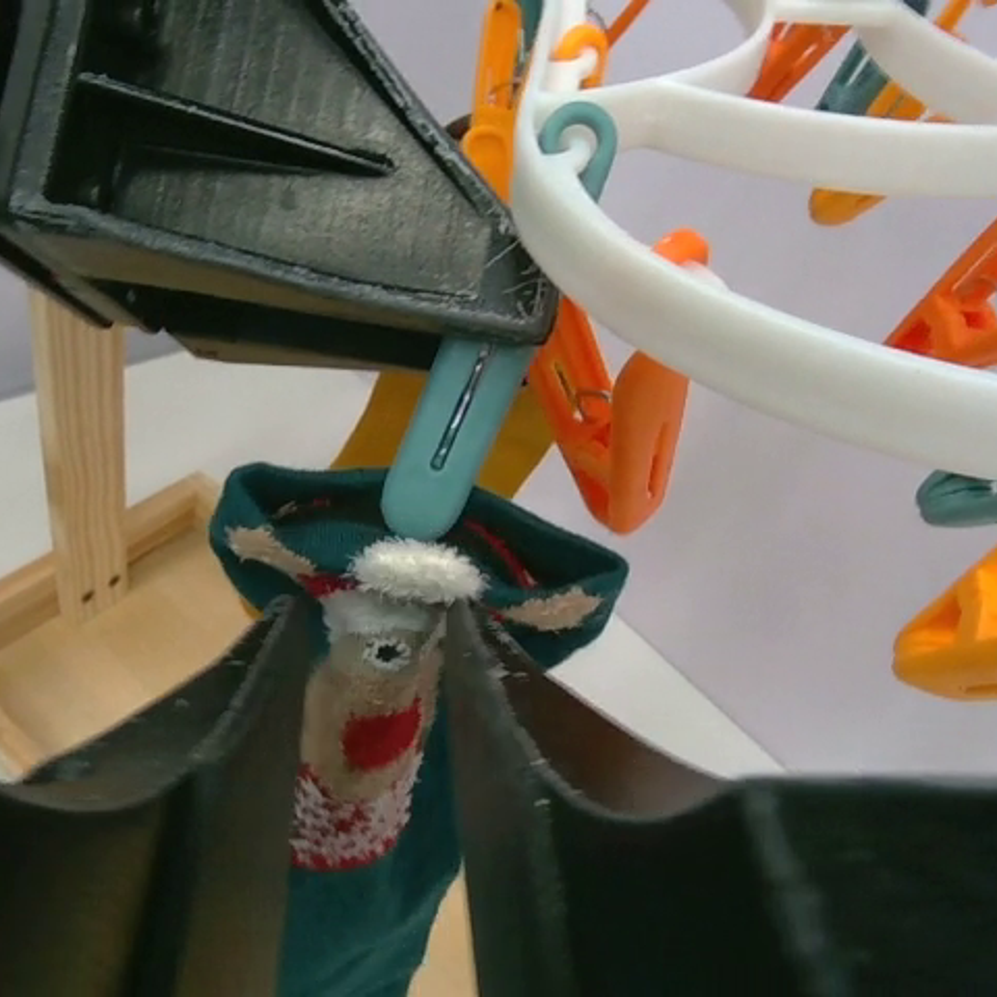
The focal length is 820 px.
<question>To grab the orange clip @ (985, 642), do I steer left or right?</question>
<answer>Right.</answer>
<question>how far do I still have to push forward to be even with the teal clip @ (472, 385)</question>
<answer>2.3cm.</answer>
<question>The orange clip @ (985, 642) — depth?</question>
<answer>11.1cm.</answer>
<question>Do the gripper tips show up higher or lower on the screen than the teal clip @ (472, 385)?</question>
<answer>Lower.</answer>
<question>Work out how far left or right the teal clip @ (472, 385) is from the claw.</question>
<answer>Right 1.7cm.</answer>
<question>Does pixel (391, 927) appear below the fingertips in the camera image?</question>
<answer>Yes.</answer>
